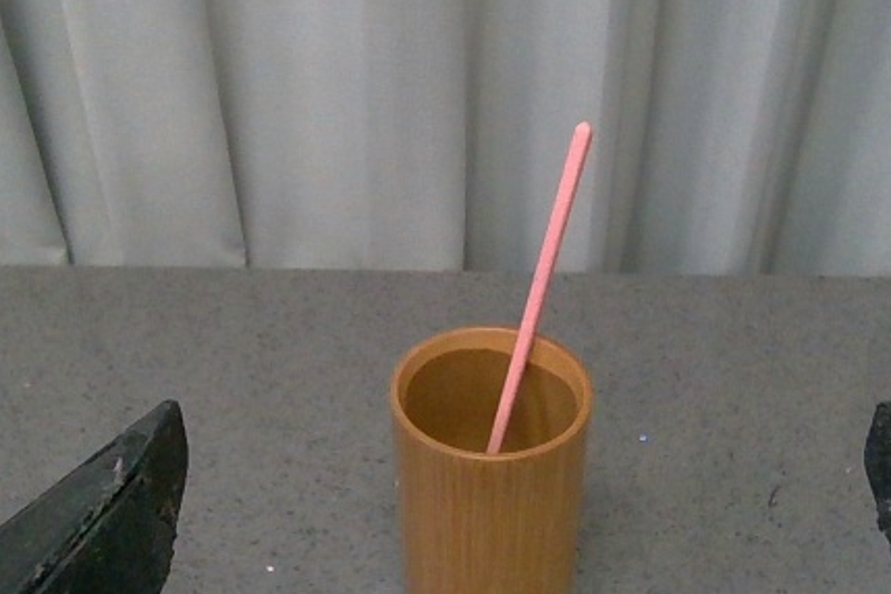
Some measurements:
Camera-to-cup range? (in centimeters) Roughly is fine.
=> 32 cm
